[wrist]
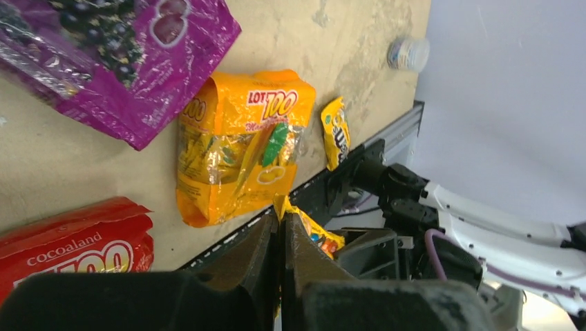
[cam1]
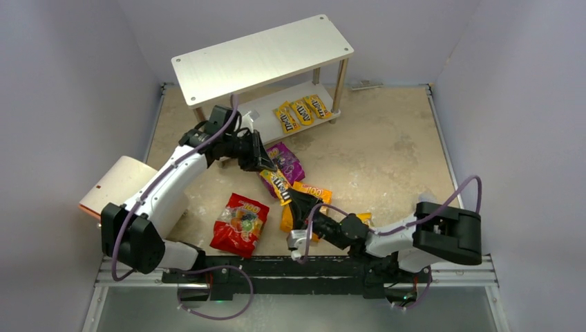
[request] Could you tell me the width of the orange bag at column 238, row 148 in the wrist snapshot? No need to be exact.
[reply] 0.13 m
